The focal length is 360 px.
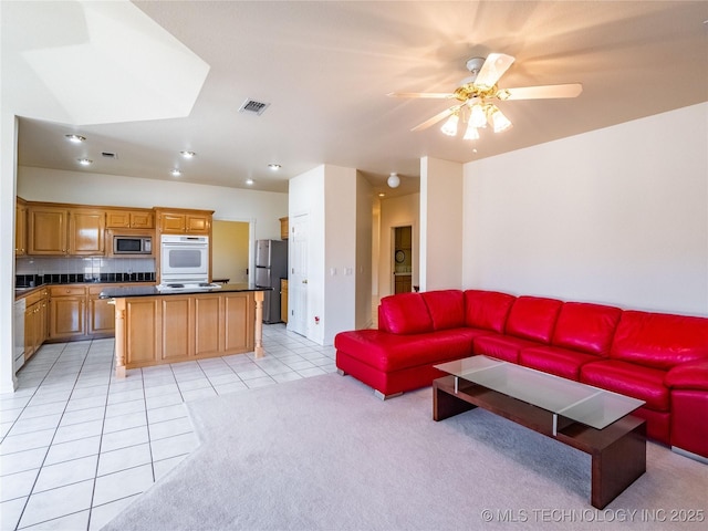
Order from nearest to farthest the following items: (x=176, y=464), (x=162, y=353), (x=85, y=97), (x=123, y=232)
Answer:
1. (x=176, y=464)
2. (x=85, y=97)
3. (x=162, y=353)
4. (x=123, y=232)

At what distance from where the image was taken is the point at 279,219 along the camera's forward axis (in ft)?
24.2

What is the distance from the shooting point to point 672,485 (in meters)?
2.07

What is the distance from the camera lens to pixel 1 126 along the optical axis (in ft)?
10.9

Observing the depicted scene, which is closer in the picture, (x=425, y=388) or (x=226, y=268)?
(x=425, y=388)

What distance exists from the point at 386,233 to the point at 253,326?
187 inches

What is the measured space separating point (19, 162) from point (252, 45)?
5148 millimetres

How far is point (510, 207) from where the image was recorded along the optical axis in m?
4.63

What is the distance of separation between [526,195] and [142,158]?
512cm

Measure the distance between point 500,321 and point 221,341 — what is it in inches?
135

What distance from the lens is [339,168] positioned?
525cm

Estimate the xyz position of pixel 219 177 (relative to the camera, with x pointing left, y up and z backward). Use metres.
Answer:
(2.29, 1.50, -6.05)

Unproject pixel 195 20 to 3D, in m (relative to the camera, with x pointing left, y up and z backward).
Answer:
(0.88, 1.36, -1.98)

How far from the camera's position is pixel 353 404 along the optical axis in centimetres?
315

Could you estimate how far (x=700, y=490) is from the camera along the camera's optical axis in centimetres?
203

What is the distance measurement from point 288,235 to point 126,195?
2.76m

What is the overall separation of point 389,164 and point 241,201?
3387 mm

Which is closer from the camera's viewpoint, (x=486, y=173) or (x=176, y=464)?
(x=176, y=464)

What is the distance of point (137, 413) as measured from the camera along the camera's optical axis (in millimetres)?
2953

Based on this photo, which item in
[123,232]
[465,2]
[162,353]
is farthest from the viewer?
[123,232]

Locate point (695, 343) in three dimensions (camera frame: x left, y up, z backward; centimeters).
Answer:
(-262, -60, -273)

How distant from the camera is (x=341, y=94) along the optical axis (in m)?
2.87

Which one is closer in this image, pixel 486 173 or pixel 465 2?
pixel 465 2
